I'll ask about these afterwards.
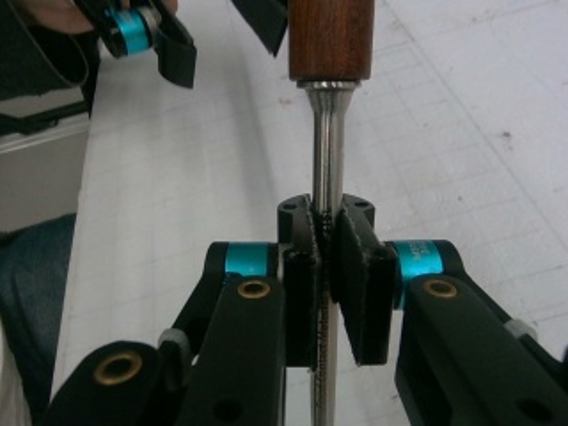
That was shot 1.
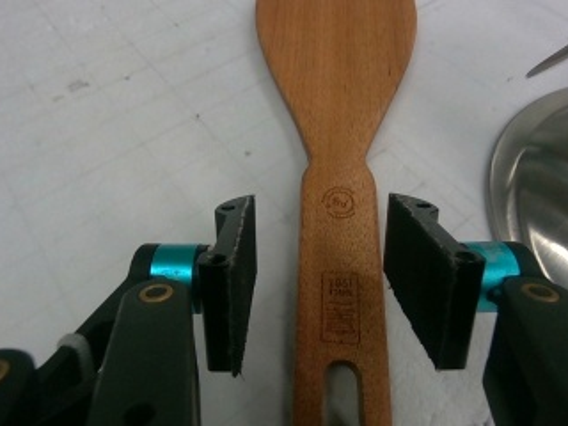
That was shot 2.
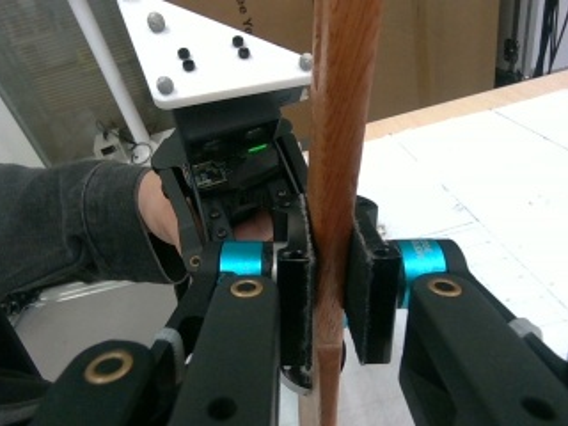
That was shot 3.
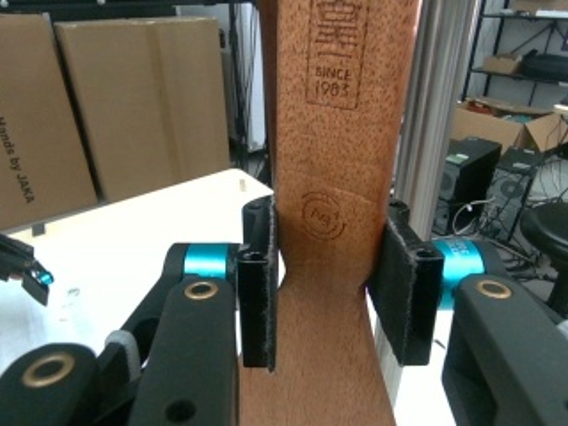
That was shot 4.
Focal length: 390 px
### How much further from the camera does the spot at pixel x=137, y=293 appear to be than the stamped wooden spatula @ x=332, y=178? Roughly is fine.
0.47 metres

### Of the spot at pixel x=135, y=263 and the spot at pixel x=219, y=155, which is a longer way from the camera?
the spot at pixel x=219, y=155

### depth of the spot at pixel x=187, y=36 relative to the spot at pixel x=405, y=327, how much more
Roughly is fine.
1.89 metres

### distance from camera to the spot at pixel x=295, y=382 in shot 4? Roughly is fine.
0.11 metres

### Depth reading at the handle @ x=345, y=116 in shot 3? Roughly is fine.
0.08 metres

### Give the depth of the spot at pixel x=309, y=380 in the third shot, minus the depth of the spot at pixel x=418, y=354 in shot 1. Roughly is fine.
0.06 metres

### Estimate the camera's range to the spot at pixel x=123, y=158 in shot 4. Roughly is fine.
2.01 metres

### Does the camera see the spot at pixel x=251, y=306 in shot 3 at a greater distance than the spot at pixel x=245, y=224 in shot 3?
no

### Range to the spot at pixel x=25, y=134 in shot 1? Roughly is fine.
1.40 metres

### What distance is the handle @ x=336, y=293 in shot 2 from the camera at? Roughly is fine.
0.11 metres

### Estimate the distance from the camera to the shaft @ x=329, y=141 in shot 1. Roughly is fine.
0.09 metres

